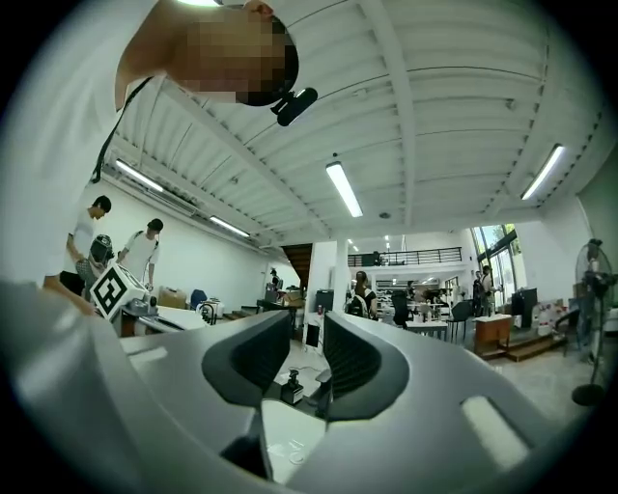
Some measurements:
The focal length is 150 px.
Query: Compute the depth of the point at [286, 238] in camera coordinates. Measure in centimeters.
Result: 454.1
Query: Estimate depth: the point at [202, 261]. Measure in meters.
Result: 4.045
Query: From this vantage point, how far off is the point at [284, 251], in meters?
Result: 5.204
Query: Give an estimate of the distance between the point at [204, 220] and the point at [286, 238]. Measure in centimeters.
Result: 272.6
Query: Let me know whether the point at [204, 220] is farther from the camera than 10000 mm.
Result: no
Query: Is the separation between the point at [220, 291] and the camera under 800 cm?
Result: yes
